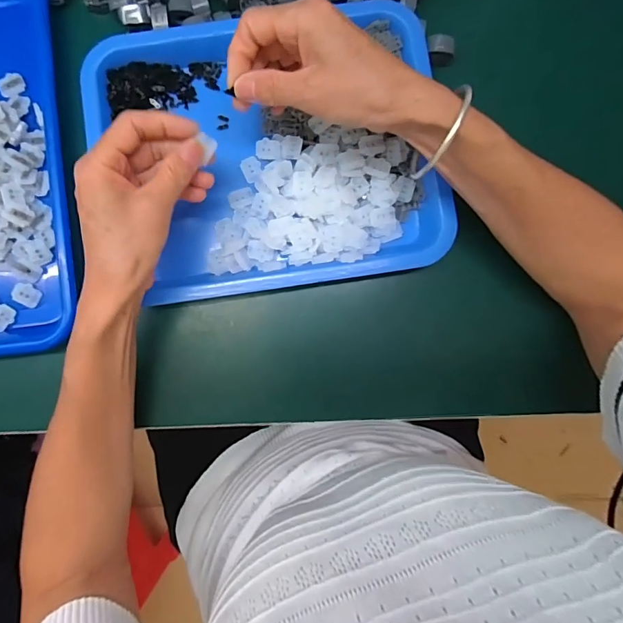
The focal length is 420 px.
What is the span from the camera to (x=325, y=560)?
277 millimetres

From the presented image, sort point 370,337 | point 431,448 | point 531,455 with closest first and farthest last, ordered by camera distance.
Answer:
point 431,448 < point 370,337 < point 531,455

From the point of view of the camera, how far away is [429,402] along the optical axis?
1.816ft

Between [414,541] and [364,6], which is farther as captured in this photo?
[364,6]

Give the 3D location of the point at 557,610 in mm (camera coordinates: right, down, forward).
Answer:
(111, 135, 218)

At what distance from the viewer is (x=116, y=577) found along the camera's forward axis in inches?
12.28

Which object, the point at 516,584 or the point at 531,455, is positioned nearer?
the point at 516,584

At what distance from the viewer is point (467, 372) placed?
0.516m

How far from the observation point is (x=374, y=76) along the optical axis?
0.233 metres

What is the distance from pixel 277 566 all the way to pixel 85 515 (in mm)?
134

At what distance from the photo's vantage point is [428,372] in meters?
0.551

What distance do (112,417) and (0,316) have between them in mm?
140

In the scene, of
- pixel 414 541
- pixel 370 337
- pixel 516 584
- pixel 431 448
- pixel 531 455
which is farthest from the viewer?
pixel 531 455

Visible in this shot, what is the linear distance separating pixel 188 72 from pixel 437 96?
0.716 feet

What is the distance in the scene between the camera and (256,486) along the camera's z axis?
42.5 cm

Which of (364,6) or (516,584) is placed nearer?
(516,584)

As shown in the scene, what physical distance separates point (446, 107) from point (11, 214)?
12.91 inches

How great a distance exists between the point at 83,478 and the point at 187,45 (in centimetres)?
34.2

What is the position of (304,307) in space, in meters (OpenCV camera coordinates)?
(-0.012, -0.008, 0.634)

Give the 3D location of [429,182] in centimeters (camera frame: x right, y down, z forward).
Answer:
(9.4, -10.6, 34.5)

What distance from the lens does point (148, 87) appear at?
0.328m

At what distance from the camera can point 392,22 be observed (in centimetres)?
33.4

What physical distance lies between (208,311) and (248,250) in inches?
12.20
